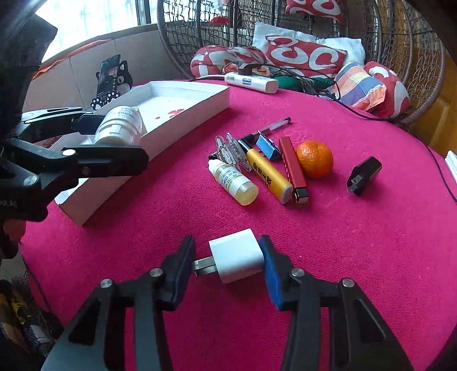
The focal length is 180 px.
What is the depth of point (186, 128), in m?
0.226
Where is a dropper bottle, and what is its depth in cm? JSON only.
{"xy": [233, 182], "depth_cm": 14.5}
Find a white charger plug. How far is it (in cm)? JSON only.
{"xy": [236, 255], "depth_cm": 9.9}
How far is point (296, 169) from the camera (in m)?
0.149
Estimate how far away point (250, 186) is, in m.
0.140
